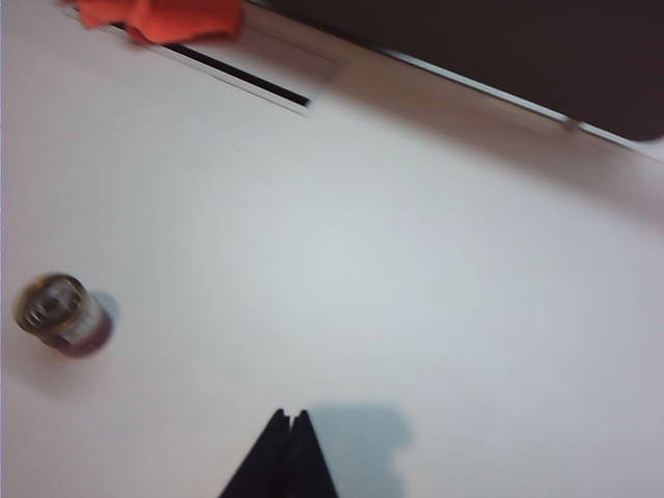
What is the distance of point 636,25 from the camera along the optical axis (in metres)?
0.470

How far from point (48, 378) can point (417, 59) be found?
0.585 metres

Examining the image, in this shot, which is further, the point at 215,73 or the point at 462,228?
the point at 215,73

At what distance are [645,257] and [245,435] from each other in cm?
47.2

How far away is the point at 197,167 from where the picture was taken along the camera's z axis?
553 millimetres

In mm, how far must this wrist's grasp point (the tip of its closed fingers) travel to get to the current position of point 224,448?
356

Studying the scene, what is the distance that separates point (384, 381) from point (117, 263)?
0.296m

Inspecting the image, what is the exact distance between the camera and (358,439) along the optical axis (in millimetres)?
423

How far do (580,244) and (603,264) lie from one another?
0.104ft

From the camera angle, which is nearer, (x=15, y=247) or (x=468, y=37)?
(x=15, y=247)

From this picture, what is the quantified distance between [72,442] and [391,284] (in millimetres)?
325

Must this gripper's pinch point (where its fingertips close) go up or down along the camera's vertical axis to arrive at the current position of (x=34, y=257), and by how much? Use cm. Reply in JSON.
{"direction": "up", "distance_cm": 2.7}

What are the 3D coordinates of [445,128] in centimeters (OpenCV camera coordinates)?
(13.9, -15.4, 60.9)

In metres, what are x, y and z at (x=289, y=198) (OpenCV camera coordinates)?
(-0.055, -0.056, 0.541)

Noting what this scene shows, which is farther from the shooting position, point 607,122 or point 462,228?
point 607,122

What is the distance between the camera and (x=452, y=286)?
50.2 centimetres

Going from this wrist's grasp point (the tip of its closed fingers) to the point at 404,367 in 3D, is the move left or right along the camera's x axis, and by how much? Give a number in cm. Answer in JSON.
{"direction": "right", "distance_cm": 7.3}

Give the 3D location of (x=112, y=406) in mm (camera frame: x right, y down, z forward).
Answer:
(-200, 141, 422)

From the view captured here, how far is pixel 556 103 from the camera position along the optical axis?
592 millimetres

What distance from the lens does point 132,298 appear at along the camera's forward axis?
18.54 inches

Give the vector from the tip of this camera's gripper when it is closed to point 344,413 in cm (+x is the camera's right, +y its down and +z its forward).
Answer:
(1.5, 11.5, 33.8)

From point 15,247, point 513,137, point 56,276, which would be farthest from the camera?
point 513,137

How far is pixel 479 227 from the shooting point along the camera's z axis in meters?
0.540

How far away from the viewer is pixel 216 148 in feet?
1.861

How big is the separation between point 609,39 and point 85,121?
59.8 centimetres

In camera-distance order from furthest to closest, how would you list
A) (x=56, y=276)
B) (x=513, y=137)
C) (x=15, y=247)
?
(x=513, y=137)
(x=15, y=247)
(x=56, y=276)

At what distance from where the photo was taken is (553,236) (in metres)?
0.542
